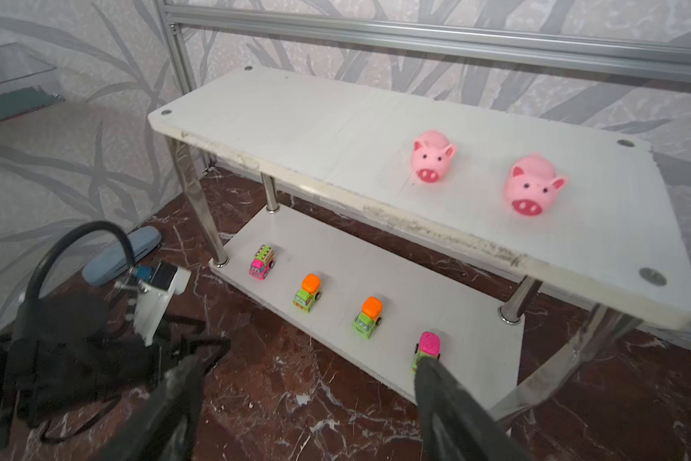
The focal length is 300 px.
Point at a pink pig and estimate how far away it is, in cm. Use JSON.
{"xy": [535, 185], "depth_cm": 21.1}
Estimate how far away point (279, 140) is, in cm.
32.1
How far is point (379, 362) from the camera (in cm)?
42.4
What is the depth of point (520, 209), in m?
0.218
